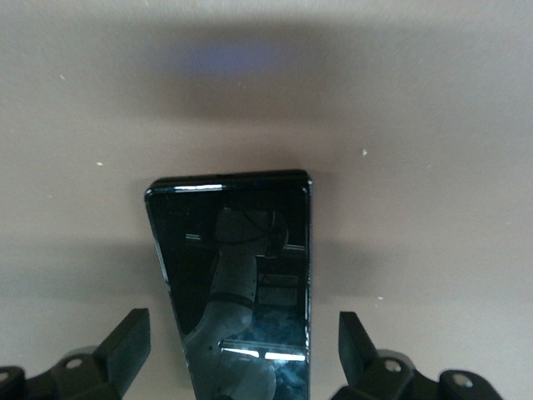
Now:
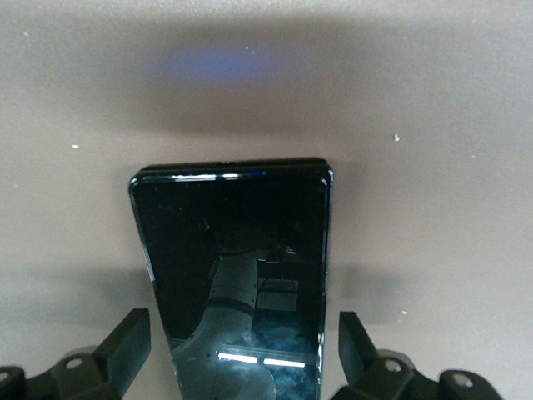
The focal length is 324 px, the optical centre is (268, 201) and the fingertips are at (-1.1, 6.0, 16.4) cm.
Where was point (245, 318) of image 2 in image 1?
[245, 312]
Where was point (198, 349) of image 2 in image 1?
[201, 342]
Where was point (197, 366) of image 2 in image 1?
[201, 357]
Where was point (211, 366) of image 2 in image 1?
[214, 358]
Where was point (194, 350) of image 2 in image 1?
[198, 342]
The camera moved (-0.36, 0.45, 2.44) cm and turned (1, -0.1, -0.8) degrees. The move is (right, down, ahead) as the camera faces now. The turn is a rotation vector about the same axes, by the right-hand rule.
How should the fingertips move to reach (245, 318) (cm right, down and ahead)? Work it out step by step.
Match in image 1: (245, 312)
Lens distortion: small
Without the rotation = (245, 312) rotated by (-1, 0.1, 0.8) degrees = (244, 318)
Disparity in x = 244 − 245 = -1 px, too small to triangulate
Depth by eye ≈ 13.8 cm
Right of the camera = (x − centre x) × depth ÷ focal length = (245 − 268) × 13.8 ÷ 324 = -1.0 cm
Down from the camera = (y − centre y) × depth ÷ focal length = (318 − 201) × 13.8 ÷ 324 = 5.0 cm
From the fingertips = (right, down, depth) − fingertips = (-1.0, 5.0, 13.8) − (-1.1, 6.0, 16.4) = (0.1, -1.0, -2.6) cm
If I closed now, would that point be between the fingertips? maybe
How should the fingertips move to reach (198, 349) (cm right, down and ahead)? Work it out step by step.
Match in image 1: (201, 342)
Lens distortion: small
Without the rotation = (201, 342) rotated by (-1, 0.1, 0.8) degrees = (199, 348)
Disparity in x = 199 − 198 = 1 px, too small to triangulate
Depth by eye ≈ 14.8 cm
Right of the camera = (x − centre x) × depth ÷ focal length = (198 − 268) × 14.8 ÷ 324 = -3.2 cm
Down from the camera = (y − centre y) × depth ÷ focal length = (349 − 201) × 14.8 ÷ 324 = 6.8 cm
From the fingertips = (right, down, depth) − fingertips = (-3.2, 6.8, 14.8) − (-1.1, 6.0, 16.4) = (-2.1, 0.8, -1.6) cm
If I closed now, would that point be between the fingertips? maybe
